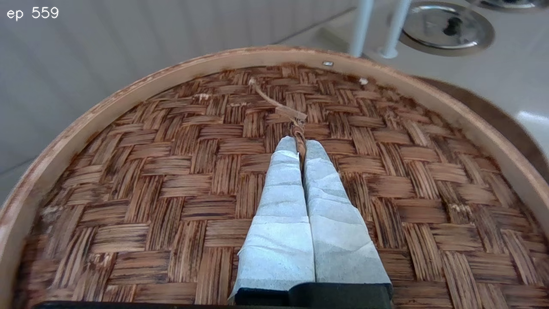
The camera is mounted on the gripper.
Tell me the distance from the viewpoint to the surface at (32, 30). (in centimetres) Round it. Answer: approximately 34 cm
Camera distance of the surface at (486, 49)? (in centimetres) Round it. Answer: approximately 80 cm
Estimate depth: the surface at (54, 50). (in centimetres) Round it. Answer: approximately 36 cm
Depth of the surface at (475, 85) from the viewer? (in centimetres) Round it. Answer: approximately 72 cm
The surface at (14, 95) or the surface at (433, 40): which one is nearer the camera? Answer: the surface at (14, 95)
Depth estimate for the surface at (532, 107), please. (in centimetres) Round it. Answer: approximately 67 cm
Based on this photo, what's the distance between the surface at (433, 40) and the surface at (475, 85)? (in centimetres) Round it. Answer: approximately 21 cm
